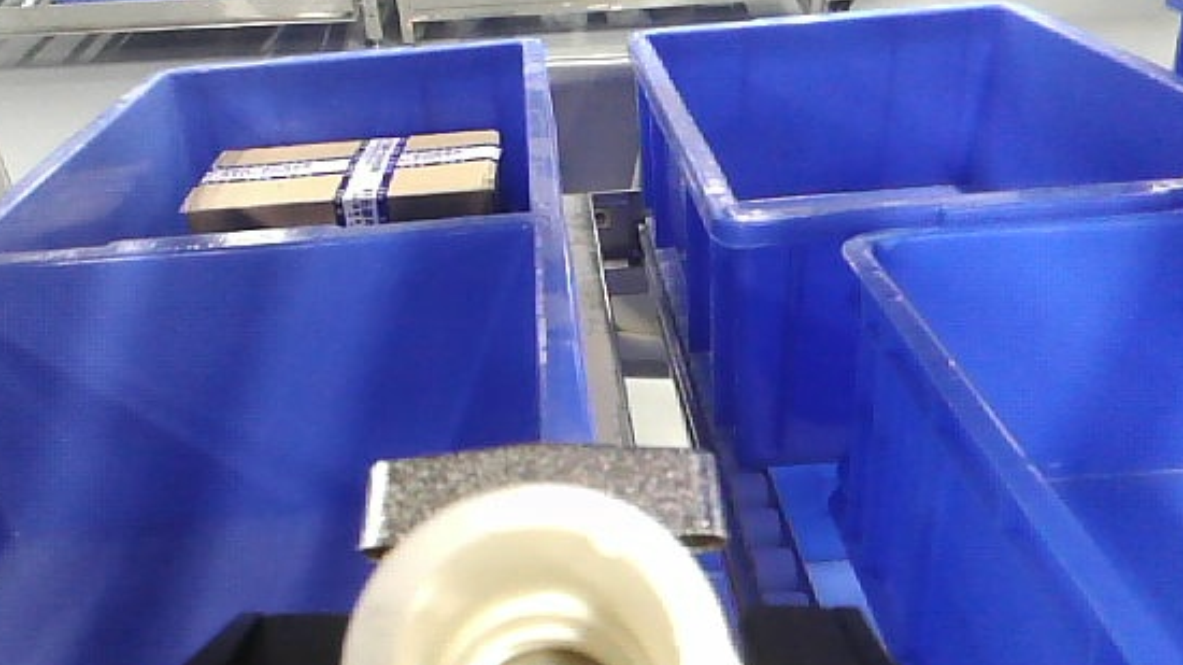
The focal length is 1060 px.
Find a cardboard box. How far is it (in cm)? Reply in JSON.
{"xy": [420, 175], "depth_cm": 80.9}
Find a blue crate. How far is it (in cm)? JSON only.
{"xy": [764, 168], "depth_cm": 92.0}
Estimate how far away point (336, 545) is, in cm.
57.4
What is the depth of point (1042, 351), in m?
0.549
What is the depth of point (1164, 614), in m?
0.509
